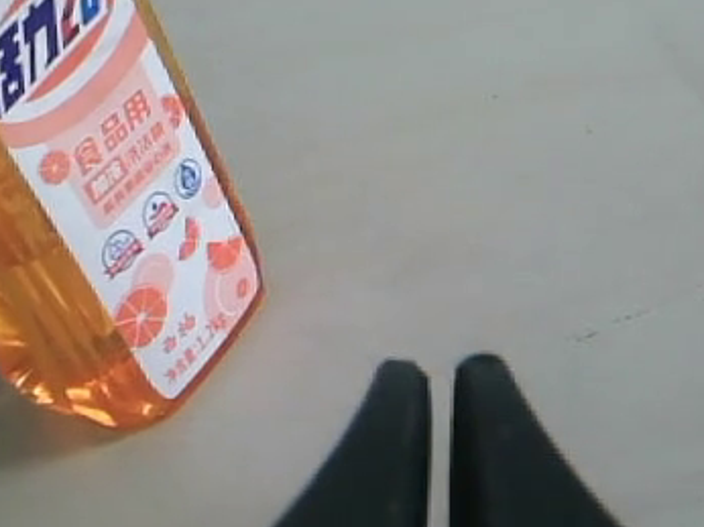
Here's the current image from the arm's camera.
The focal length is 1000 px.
**Question:** Where does the bottle sit laterally compared with the fingertips?
**Answer:** 117 millimeters to the left

**Question:** What is the depth value of the bottle?
**Answer:** About 299 millimeters

